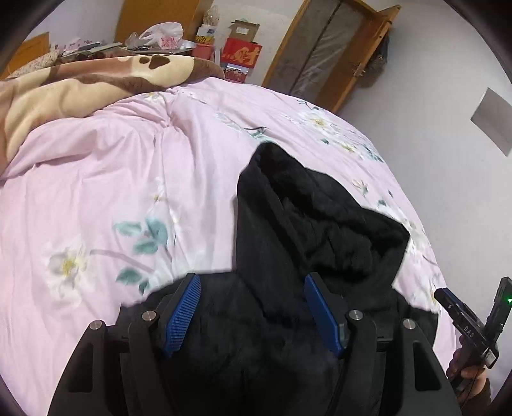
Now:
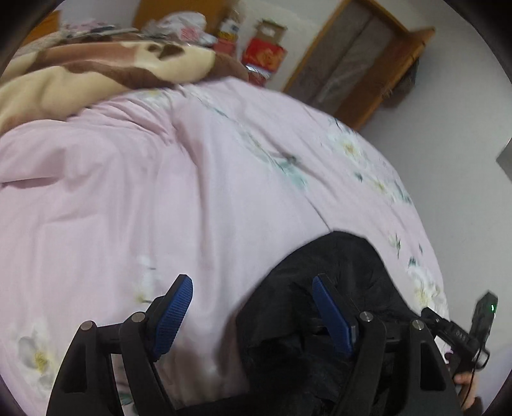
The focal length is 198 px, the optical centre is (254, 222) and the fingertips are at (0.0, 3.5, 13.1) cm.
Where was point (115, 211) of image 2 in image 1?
[136, 163]
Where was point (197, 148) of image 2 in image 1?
[187, 124]
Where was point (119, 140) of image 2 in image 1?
[133, 124]
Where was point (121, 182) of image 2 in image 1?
[139, 147]
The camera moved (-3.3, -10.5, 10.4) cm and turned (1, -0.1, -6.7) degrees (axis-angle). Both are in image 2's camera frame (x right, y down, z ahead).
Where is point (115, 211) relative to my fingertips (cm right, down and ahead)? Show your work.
In image 1: (136, 163)
Lens distortion: too large to triangulate
Depth: about 17.6 cm
Right of the camera: about -15.2 cm
Down from the camera: about -1.2 cm
From the fingertips = (right, down, depth) - fingertips = (-15.2, -1.2, 17.6) - (0.0, 3.5, 13.1) = (-15.2, -4.7, 4.5) cm
Would the fingertips close on that exact spot? no
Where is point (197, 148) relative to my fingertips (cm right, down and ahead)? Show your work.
In image 1: (187, 124)
Lens distortion: too large to triangulate
Depth: about 25.4 cm
Right of the camera: about -8.0 cm
Down from the camera: about -10.2 cm
From the fingertips = (right, down, depth) - fingertips = (-8.0, -10.2, 25.4) - (0.0, 3.5, 13.1) = (-8.0, -13.7, 12.3) cm
Would the fingertips close on that exact spot? no
